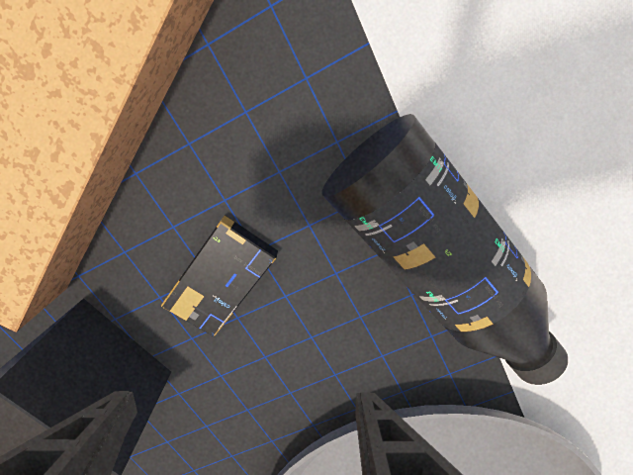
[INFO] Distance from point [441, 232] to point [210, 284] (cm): 13.2
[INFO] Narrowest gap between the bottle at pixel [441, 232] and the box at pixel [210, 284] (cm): 4.9
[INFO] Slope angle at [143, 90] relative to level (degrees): 90
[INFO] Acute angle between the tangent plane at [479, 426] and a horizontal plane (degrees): 0
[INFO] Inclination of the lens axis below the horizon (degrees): 67
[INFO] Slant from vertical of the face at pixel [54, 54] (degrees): 90
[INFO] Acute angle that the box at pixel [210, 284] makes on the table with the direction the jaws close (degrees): 53
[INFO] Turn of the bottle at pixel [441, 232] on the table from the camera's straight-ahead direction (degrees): 42
